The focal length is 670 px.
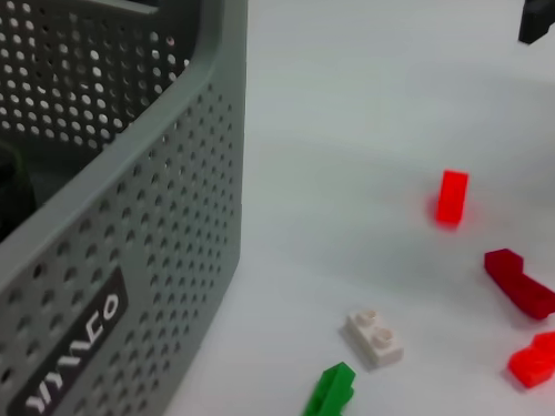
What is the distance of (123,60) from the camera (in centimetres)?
37.9

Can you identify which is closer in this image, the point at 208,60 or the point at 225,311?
the point at 208,60

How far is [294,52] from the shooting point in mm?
616

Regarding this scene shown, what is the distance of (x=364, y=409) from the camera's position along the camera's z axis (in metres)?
0.322

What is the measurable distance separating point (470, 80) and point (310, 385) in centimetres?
35.2

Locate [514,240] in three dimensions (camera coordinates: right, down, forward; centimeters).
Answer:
(14.7, 2.0, 42.1)

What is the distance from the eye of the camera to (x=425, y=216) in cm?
43.6

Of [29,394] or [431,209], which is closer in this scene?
[29,394]

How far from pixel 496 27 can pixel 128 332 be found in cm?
55.4

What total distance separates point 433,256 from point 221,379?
15.2cm

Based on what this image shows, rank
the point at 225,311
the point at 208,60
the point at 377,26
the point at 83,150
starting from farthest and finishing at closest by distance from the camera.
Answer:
the point at 377,26, the point at 83,150, the point at 225,311, the point at 208,60

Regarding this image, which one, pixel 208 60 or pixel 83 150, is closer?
pixel 208 60

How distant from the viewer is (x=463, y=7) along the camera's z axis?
710 millimetres

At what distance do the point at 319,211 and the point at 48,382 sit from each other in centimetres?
25.6

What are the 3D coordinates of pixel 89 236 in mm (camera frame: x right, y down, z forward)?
(-57, 9, 206)

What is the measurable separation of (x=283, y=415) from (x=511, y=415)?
10.7cm

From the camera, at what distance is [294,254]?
0.405 meters

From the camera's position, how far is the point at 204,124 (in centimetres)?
27.3

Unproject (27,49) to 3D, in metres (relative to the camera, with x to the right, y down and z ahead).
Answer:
(-0.145, -0.092, 0.395)

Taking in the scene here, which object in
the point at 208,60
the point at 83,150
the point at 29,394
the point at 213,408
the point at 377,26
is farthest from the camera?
the point at 377,26

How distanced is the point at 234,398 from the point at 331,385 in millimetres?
47

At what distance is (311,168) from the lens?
475 mm

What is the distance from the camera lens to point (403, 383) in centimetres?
33.5
